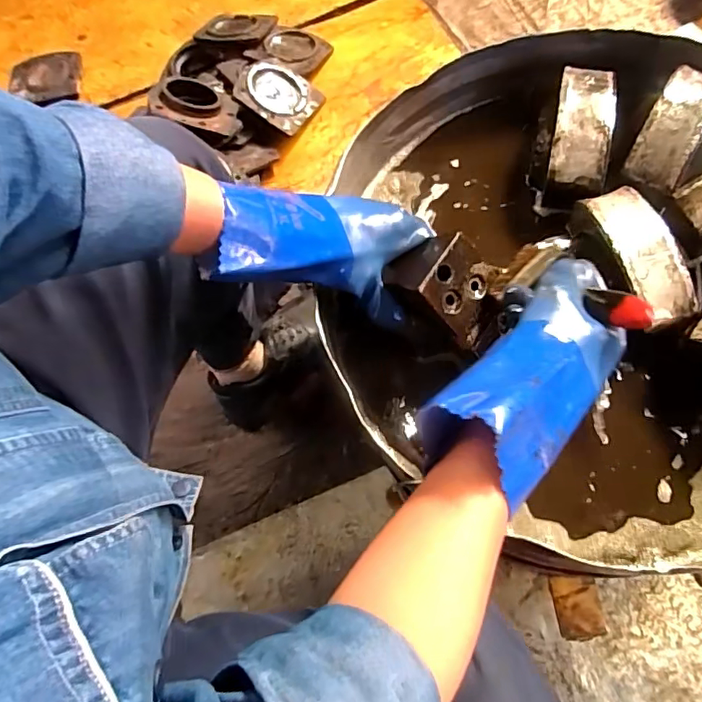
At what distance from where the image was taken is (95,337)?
0.493 meters

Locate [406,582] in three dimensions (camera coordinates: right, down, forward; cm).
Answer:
(3.2, 12.4, 28.4)

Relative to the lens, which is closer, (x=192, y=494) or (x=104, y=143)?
(x=104, y=143)

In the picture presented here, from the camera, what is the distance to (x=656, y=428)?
19.58 inches

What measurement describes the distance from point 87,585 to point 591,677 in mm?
699

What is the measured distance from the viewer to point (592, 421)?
19.64 inches

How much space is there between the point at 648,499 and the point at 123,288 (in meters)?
0.518

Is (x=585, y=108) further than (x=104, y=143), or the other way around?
(x=585, y=108)

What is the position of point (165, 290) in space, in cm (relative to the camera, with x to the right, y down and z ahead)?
(-16.6, -5.5, 51.8)

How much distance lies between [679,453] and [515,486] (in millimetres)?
284

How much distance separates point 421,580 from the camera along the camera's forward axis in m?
0.282

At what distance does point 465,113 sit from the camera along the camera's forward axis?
2.247ft

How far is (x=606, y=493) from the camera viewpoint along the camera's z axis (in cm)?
48.1

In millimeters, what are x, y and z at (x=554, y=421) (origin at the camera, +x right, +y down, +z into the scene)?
(131, 45, 327)

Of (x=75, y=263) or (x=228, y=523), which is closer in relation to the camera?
(x=75, y=263)

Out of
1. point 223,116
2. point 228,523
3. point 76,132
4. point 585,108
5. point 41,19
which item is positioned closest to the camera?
point 76,132

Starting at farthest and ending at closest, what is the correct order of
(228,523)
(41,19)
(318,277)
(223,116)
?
(41,19) > (223,116) > (228,523) > (318,277)

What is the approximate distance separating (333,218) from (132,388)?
23.8cm

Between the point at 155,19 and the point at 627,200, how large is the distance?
1447 mm

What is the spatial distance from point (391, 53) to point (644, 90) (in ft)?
2.707

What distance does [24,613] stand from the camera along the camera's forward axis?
0.211 meters

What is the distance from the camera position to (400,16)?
4.387ft

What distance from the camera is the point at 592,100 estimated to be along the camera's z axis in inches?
22.43
